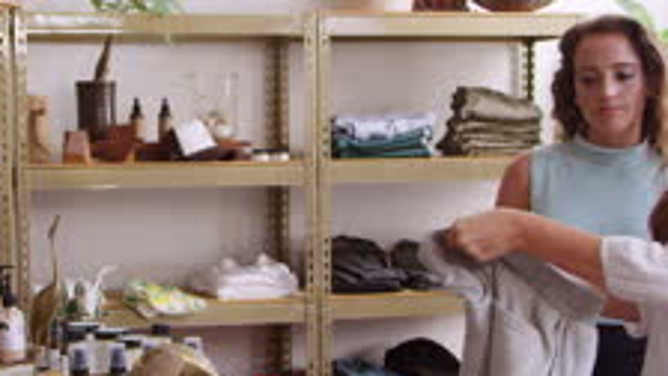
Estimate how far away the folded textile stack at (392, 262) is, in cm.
475.8
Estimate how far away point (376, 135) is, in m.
4.695
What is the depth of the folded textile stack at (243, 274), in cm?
465.6
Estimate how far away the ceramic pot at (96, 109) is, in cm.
452.3
